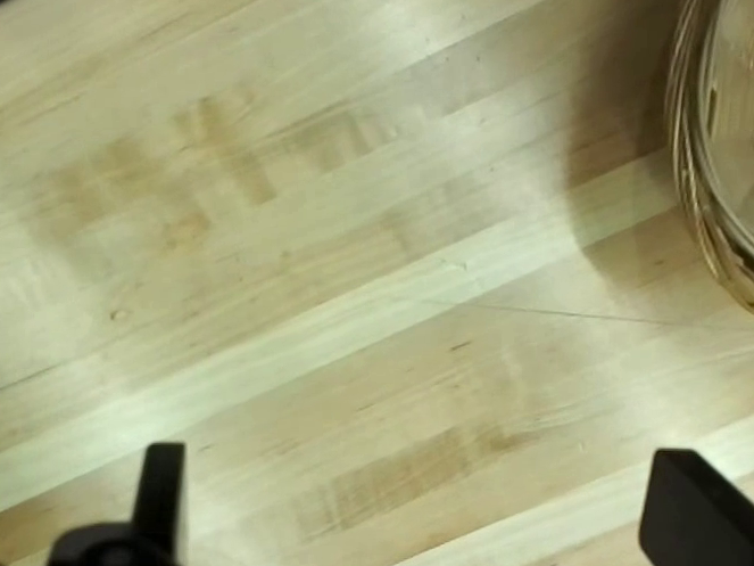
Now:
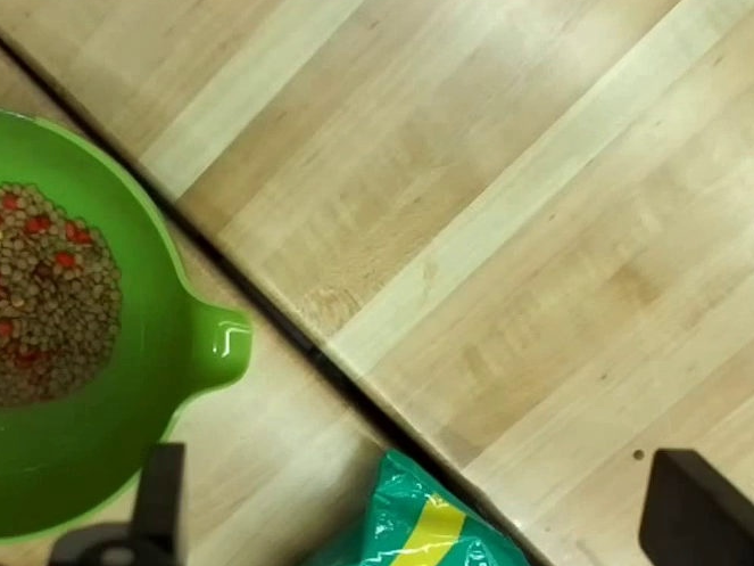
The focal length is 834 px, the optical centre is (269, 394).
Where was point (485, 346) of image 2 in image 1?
out of view
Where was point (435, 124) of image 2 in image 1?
[190, 565]
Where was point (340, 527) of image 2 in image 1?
out of view
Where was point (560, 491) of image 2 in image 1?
out of view
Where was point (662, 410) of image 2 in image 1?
out of view
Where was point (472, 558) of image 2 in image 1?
out of view
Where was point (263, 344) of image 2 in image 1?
out of view
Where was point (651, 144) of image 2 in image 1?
out of view
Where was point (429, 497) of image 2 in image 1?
out of view
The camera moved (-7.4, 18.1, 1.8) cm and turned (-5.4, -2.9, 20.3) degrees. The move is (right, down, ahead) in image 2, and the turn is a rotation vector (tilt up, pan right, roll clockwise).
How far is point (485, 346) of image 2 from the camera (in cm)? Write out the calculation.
Match in image 1: out of view, so can't triangulate
Depth by eye ≈ 43.9 cm
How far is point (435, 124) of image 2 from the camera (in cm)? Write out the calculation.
Match in image 1: (190, 565)
Lens distortion: small
Corrected for the turn = (190, 565) rotated by (5.4, 2.9, -20.3) degrees = (282, 495)
Shift in y = 495 − 124 = 371 px
Pixels from centre = 495 − 394 = 101 px
Depth = (focal length × move down − pixels from centre × move ahead) / shift = (834 × 18.1 − 101 × 1.8) / 371 = (15095.4 − 181.8) / 371 = 14913.6 / 371 = 40.2 cm
